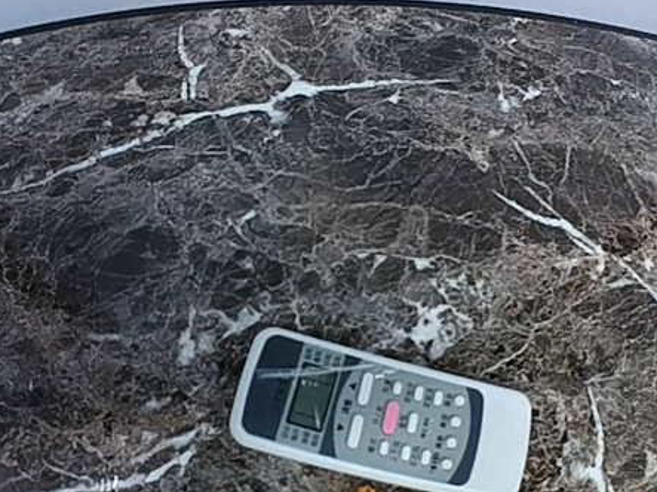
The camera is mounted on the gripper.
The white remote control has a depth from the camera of 21.0 cm.
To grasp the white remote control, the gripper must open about 5.3 cm.
